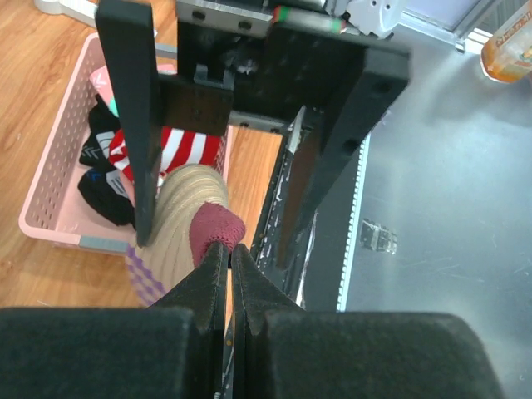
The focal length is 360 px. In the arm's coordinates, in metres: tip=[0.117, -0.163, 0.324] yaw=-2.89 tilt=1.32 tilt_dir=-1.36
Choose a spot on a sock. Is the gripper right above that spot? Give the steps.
Sock: at (101, 189)
Where the gripper would land: (191, 330)
Offset right in the picture ≈ -0.125 m
Offset up in the picture ≈ 0.156 m
Picture right, in the arm's axes = (cos(yaw), sin(yaw)) = (cos(-2.89), sin(-2.89)) = (-0.969, -0.249)
Picture up, in the arm's axes = (-sin(yaw), cos(yaw)) = (0.249, -0.969)
Move = offset right × picture right + offset up × picture up = -0.125 × (-0.969, -0.249) + 0.156 × (0.249, -0.969) = (0.160, -0.120) m
Goal = tip + move = (0.117, -0.163) + (0.160, -0.120) = (0.277, -0.283) m
Distance to move = √(0.160² + (-0.120)²) = 0.200 m
Lined up (within 0.02 m)? 0.200 ≥ 0.02, so no
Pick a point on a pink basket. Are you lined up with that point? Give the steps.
Pink basket: at (60, 220)
Where the gripper would land: (191, 330)
Offset right in the picture ≈ -0.176 m
Offset up in the picture ≈ 0.123 m
Picture right, in the arm's axes = (cos(yaw), sin(yaw)) = (cos(-2.89), sin(-2.89)) = (-0.969, -0.249)
Picture up, in the arm's axes = (-sin(yaw), cos(yaw)) = (0.249, -0.969)
Move = offset right × picture right + offset up × picture up = -0.176 × (-0.969, -0.249) + 0.123 × (0.249, -0.969) = (0.201, -0.075) m
Goal = tip + move = (0.117, -0.163) + (0.201, -0.075) = (0.318, -0.238) m
Distance to move = √(0.201² + (-0.075)²) = 0.215 m
Lined up (within 0.02 m)? 0.215 ≥ 0.02, so no
